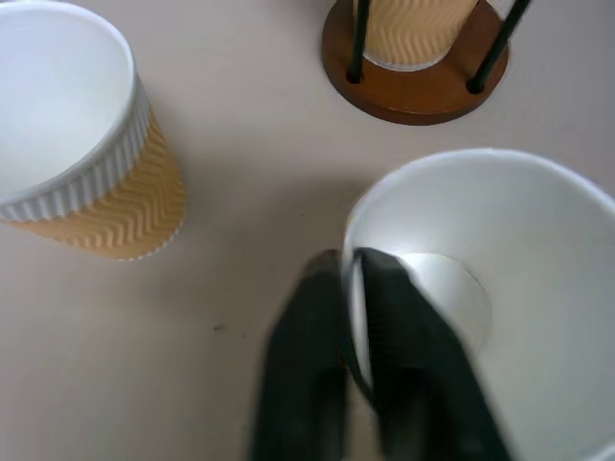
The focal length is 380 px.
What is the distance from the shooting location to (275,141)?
20.9cm

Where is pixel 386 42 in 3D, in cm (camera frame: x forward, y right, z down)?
(19.9, 4.2, -10.0)

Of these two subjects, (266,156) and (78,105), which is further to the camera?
(266,156)

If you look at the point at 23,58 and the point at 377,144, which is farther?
the point at 377,144

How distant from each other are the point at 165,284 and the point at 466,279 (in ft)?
0.450

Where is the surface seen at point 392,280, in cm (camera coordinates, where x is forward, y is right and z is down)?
(7.5, 1.7, 1.0)

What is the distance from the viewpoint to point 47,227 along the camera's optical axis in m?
0.128

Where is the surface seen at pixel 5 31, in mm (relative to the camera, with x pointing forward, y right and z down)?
(130, -105, -70)

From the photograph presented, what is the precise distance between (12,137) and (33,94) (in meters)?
0.019

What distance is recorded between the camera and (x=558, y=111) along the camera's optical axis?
0.211m

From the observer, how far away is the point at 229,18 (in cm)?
23.9

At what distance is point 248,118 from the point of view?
0.704 feet

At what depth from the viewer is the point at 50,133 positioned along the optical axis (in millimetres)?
156

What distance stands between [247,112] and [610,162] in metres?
0.199

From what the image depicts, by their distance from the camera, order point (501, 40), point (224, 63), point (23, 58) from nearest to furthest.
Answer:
point (23, 58)
point (501, 40)
point (224, 63)

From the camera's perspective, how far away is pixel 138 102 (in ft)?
0.398

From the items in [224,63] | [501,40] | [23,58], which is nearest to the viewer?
[23,58]

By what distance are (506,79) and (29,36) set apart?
23.3cm

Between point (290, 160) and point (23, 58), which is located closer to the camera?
point (23, 58)

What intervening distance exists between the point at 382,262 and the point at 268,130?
150mm

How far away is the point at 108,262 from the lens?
189 mm

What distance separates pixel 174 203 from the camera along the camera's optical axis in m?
0.173

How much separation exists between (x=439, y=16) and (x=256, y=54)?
4.23 inches
